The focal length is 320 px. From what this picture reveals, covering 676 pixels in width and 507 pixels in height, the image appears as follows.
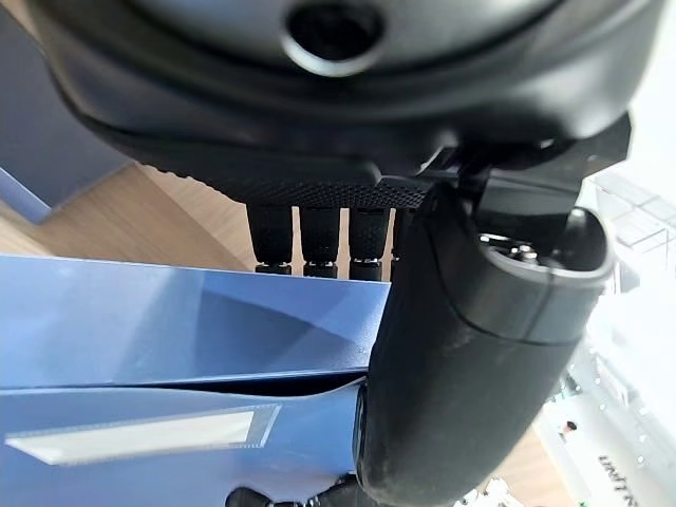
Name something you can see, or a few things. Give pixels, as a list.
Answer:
- blue cover (158,317)

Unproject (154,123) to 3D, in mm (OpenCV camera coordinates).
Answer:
(-33, -24, 53)

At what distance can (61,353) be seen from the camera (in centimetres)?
8.8

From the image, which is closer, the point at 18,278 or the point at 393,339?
the point at 393,339

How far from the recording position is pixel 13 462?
110mm

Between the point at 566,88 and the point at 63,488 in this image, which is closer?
the point at 566,88

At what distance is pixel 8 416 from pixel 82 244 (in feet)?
1.17

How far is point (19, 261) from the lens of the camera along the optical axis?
0.10 metres

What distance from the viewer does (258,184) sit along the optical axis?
87 mm

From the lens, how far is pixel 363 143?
0.06m

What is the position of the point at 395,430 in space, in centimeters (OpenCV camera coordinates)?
(1.1, 4.1, 7.9)

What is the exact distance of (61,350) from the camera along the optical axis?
8.8 centimetres

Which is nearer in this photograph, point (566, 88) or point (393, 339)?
point (566, 88)

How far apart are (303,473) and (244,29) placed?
17.8cm

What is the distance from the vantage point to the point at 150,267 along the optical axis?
11.3 cm

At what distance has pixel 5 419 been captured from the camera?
3.57 inches

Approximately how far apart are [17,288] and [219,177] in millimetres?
84

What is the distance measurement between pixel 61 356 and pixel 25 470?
0.08 meters
